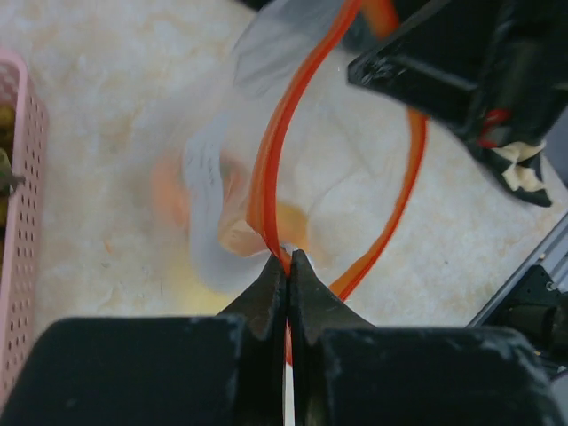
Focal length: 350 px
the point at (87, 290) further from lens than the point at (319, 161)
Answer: No
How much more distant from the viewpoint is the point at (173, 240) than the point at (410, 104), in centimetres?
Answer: 18.4
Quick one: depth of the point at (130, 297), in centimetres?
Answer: 35.3
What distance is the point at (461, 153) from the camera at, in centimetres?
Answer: 51.6
